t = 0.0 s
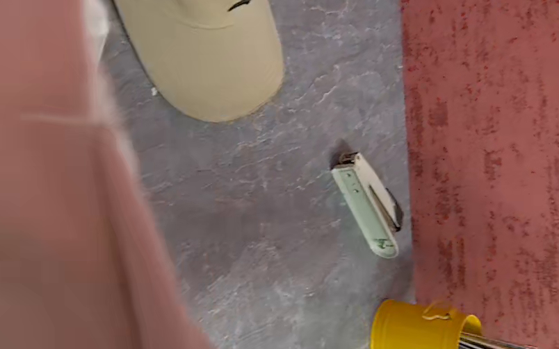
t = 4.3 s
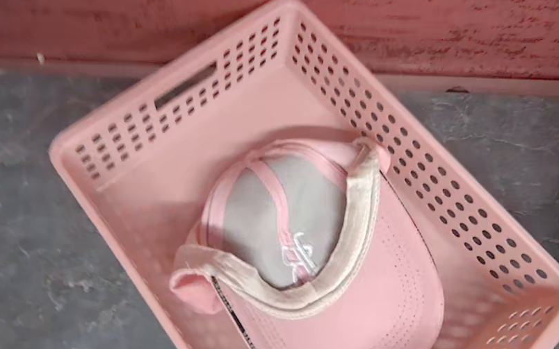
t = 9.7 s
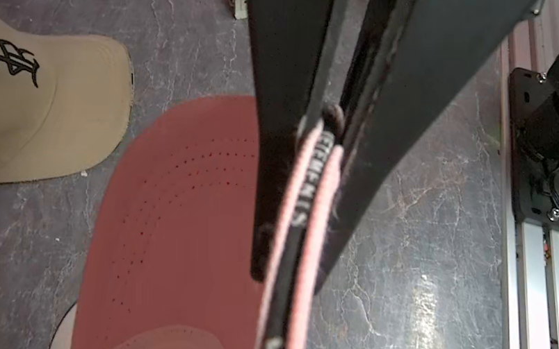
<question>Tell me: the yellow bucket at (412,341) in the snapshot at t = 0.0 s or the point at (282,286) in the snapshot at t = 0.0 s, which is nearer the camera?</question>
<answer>The point at (282,286) in the snapshot at t = 0.0 s.</answer>
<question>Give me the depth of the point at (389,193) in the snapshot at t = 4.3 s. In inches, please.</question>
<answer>15.5 in.</answer>
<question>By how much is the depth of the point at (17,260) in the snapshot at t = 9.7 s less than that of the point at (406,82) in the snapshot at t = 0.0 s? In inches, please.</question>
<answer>14.3 in.</answer>
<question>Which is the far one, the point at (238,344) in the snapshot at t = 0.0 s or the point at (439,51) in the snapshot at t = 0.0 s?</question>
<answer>The point at (439,51) in the snapshot at t = 0.0 s.</answer>
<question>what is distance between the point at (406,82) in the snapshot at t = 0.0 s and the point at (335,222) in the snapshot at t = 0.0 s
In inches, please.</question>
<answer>12.0 in.</answer>
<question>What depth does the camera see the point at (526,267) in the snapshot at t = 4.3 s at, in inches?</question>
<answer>15.0 in.</answer>
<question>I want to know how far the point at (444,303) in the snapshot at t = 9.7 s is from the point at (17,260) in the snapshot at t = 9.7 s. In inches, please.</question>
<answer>15.5 in.</answer>
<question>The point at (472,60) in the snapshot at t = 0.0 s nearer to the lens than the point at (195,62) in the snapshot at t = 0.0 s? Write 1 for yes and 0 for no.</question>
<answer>0</answer>
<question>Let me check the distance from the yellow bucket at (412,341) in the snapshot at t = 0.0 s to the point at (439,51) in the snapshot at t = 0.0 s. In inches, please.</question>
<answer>15.9 in.</answer>
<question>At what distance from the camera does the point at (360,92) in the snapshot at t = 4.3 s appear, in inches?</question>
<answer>16.7 in.</answer>
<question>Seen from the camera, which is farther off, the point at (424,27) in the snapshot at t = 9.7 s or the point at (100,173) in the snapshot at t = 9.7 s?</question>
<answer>The point at (100,173) in the snapshot at t = 9.7 s.</answer>
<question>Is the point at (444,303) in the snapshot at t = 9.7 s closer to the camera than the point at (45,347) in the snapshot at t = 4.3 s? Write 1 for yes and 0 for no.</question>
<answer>0</answer>
